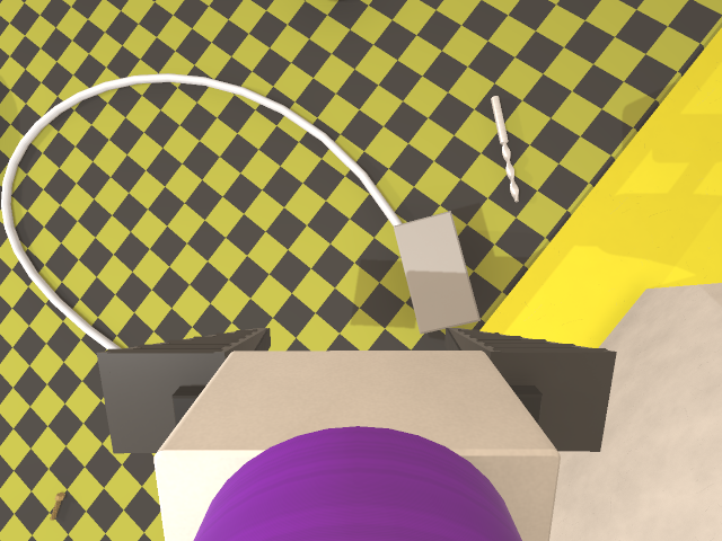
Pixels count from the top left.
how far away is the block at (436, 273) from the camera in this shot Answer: 18.9 cm
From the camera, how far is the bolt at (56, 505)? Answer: 25.7 cm
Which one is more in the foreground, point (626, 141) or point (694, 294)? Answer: point (626, 141)
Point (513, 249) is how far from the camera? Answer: 22.7 cm
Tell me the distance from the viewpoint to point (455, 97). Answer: 24.1 cm
